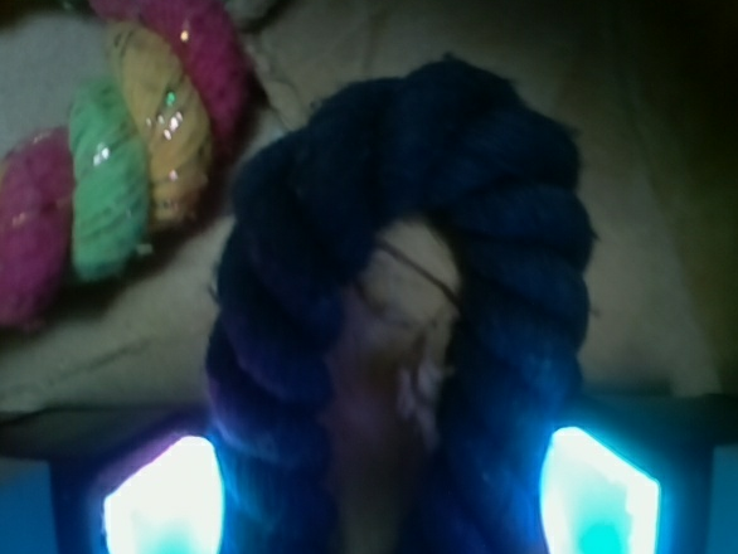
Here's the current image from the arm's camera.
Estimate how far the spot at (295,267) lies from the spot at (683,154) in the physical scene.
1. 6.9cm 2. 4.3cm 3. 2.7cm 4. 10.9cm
1
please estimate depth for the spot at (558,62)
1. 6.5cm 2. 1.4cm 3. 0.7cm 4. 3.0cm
1
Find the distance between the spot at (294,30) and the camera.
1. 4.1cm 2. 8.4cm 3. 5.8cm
3
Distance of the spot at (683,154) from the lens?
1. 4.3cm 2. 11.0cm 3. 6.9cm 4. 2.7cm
3
